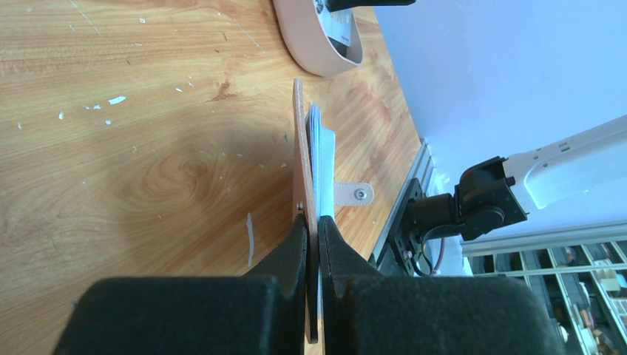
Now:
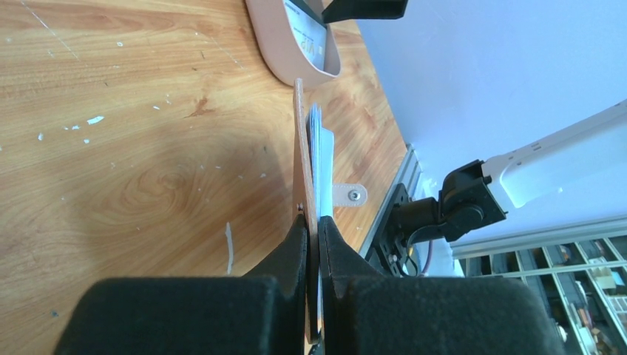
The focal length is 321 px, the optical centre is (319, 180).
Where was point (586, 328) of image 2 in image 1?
[588, 329]
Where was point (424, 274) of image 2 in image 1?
[436, 271]
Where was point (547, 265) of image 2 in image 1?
[551, 266]
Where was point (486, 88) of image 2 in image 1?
[506, 83]
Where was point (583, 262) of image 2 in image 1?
[588, 263]
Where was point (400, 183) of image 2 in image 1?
[414, 177]
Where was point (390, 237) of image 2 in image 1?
[405, 232]
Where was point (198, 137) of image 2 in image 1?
[220, 123]
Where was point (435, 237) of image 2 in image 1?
[450, 234]
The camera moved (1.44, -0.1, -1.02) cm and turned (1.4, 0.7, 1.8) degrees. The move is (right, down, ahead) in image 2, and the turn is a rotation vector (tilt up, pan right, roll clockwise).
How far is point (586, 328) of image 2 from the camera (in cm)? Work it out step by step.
Same point in image 1: (588, 329)
Lens distortion: small
Corrected for the turn = (588, 329) rotated by (-1.4, -0.7, -1.8) degrees = (589, 329)
Shift in x = 589 - 586 = 3 px, too small to triangulate
Estimated depth: about 319.8 cm
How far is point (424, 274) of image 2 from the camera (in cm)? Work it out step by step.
Same point in image 1: (436, 271)
Lens distortion: small
Corrected for the turn = (436, 271) rotated by (-1.4, -0.7, -1.8) degrees = (435, 275)
Shift in x = 435 - 424 = 11 px
Pixels from centre = 435 - 319 = 116 px
Depth = (focal length * move right - pixels from centre * move ahead) / shift = (321 * 1.44 - 116 * (-1.02)) / 11 = (462.24 - (-118.32)) / 11 = 580.56 / 11 = 52.8 cm
